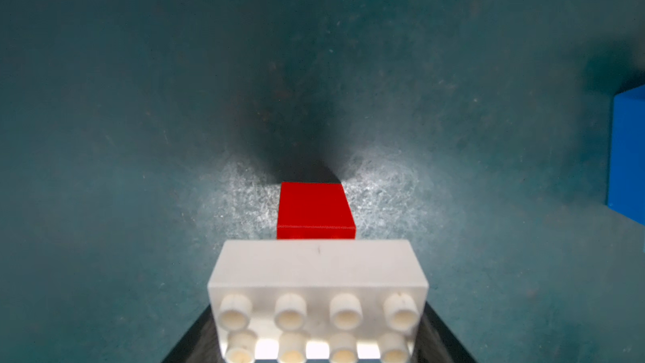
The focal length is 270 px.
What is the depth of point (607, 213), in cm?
15.2
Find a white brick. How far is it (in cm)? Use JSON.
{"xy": [317, 268], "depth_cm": 8.0}
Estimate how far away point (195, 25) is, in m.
0.11
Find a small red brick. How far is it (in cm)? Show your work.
Location: (314, 209)
Endpoints: (278, 210), (350, 210)
Span in pixels = 350 - 278 = 72 px
Real span ≈ 3.1 cm
Depth = focal length × real span / span in pixels = 270 × 3.1 / 72 = 11.6 cm
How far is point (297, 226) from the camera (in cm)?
10.3
